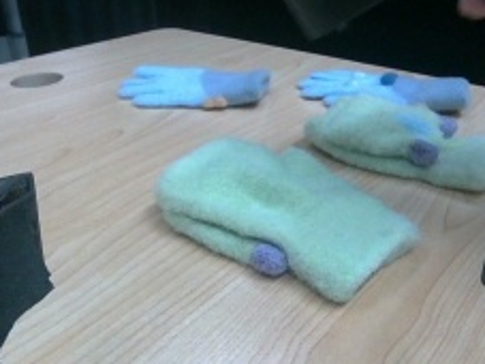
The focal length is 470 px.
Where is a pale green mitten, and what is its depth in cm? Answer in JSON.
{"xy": [255, 202], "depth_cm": 21.6}
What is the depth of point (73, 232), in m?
0.229
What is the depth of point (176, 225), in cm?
22.3
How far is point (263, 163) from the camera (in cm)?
23.5
